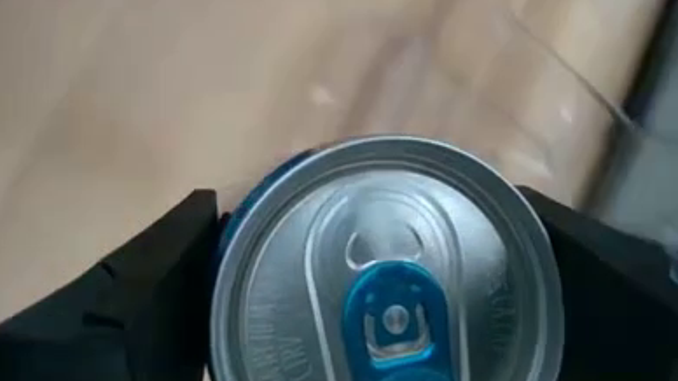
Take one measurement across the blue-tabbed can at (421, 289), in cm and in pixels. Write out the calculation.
True size ~ 4.9 cm
Edges: (215, 289), (558, 289)
Apparent size = 558 - 215 = 343 px
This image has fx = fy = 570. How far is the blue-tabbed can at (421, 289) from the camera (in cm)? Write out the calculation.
Distance from the camera = focal length * true size / apparent size = 570 * 4.9 / 343 = 8.1 cm
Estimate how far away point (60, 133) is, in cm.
27.6
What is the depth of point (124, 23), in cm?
28.7
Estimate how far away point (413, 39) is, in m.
0.38
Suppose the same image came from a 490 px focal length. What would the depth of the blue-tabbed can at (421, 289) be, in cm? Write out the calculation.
Distance from the camera = focal length * true size / apparent size = 490 * 4.9 / 343 = 7.0 cm
